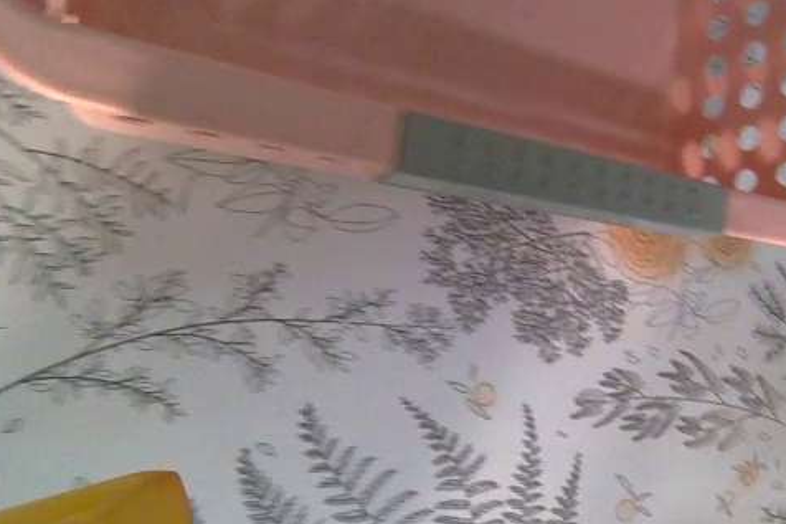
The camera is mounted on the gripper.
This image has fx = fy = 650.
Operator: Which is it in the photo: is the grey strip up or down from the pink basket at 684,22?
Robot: Down
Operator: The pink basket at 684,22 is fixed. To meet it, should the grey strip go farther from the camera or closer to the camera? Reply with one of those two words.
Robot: Farther
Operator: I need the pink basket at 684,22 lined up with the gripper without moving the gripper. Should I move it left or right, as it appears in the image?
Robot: Left
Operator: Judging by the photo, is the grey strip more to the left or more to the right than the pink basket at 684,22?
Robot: Left
